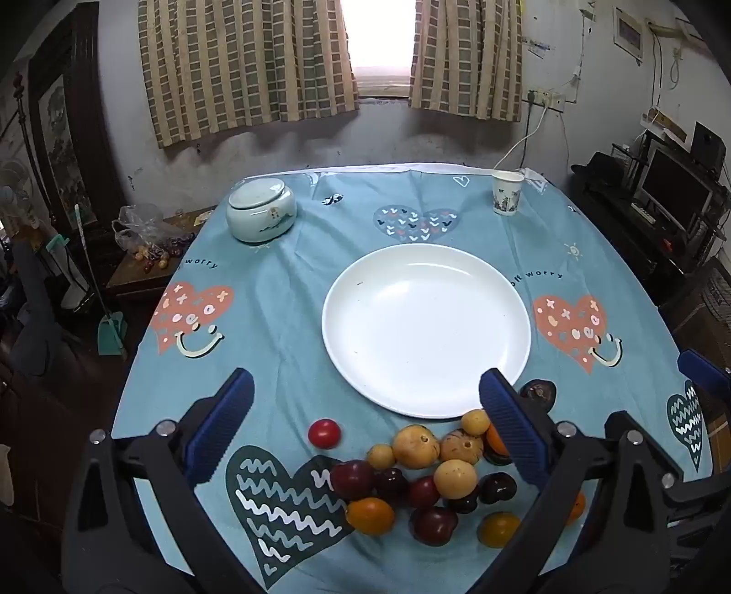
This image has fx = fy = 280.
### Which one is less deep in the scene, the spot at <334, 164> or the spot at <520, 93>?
That's the spot at <520, 93>.

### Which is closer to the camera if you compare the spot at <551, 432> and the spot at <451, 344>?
It looks like the spot at <551, 432> is nearer.

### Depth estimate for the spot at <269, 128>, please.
97.3cm from the camera.

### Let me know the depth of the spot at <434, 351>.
Estimated at 31.8cm.

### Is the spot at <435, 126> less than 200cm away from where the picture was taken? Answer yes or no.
Yes

